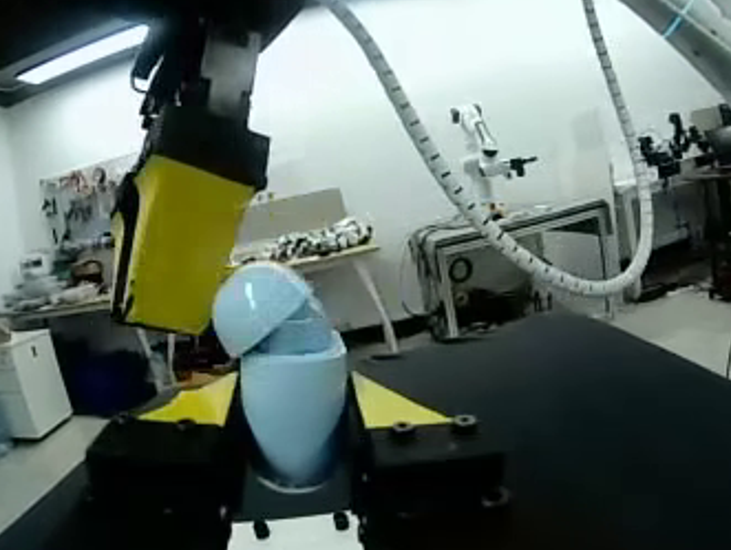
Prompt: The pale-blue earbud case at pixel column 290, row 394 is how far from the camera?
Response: It's about 9 cm away.

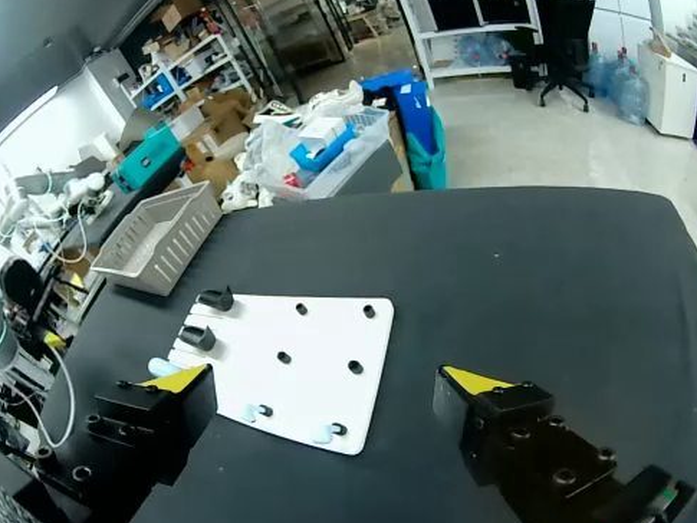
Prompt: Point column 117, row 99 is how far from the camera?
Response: It's about 331 cm away.

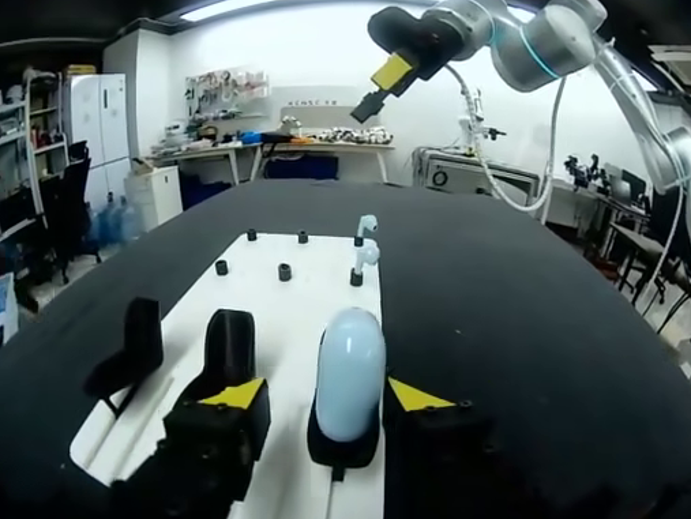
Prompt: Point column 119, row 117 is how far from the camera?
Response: It's about 225 cm away.

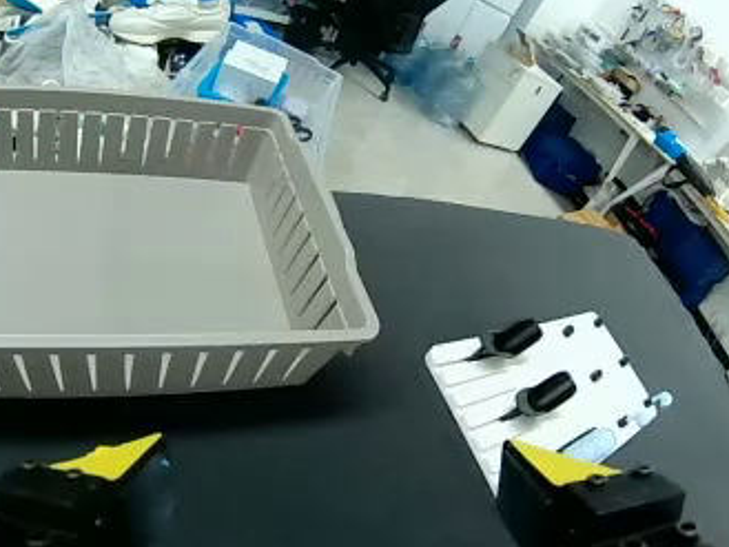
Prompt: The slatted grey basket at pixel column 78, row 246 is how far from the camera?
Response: It's about 31 cm away.

